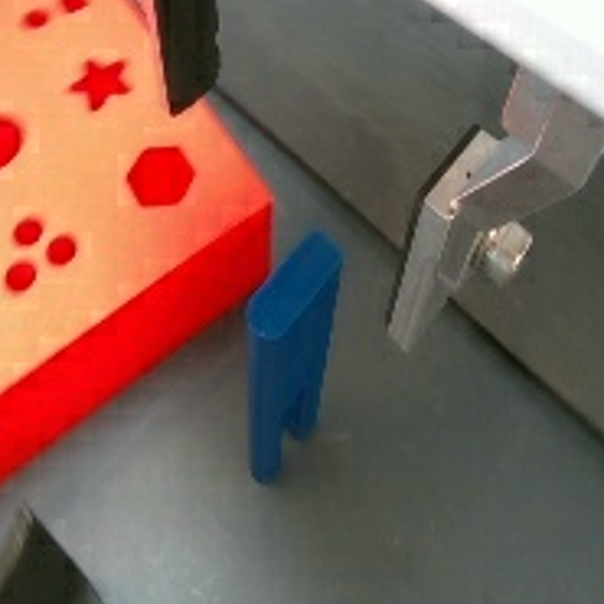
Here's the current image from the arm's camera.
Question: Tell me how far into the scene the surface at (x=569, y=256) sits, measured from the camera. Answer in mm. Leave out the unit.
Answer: 263

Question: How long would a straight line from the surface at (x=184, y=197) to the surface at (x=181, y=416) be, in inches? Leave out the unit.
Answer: 3.3

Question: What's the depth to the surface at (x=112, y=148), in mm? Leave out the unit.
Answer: 263

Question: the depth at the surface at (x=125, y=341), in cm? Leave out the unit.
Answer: 23.7

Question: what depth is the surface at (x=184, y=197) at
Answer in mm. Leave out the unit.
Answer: 253

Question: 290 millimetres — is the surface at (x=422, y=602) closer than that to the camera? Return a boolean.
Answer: True

